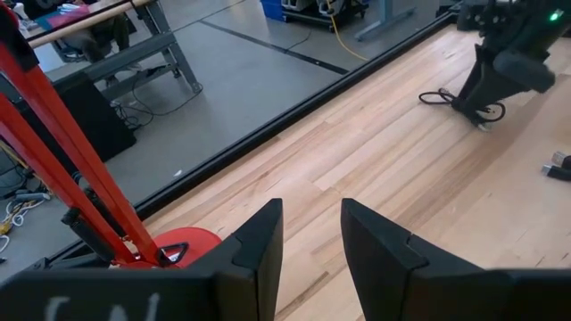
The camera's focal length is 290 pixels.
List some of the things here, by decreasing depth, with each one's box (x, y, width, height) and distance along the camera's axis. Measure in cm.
- black box: [16, 72, 121, 103]; 217.6 cm
- white cable: [12, 201, 33, 25]; 199.0 cm

